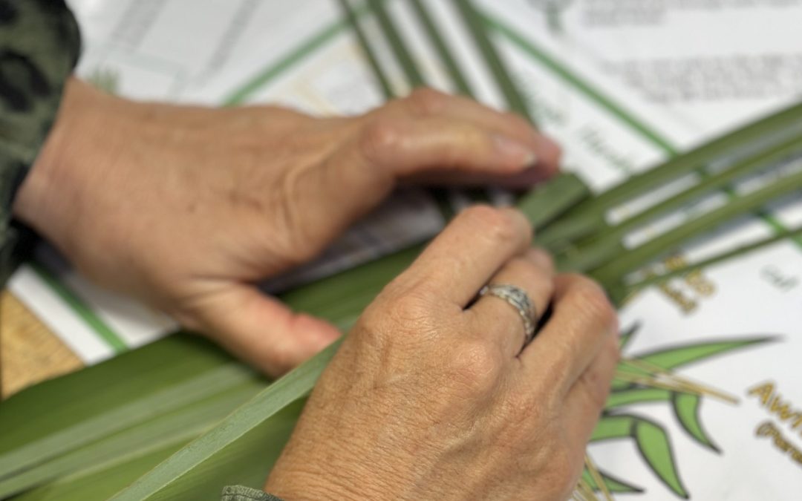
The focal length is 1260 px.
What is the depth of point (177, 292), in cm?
43.1
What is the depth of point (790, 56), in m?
0.51
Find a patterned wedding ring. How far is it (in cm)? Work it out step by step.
Location: (515, 303)
Edges: (497, 284), (534, 336)
Size in the image = √((534 - 497)² + (336 - 284)²) = 64 px
Actual size ≈ 1.9 cm
Distance = focal length · actual size / size in the image = 1260 · 1.9 / 64 = 37.4 cm
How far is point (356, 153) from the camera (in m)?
0.42
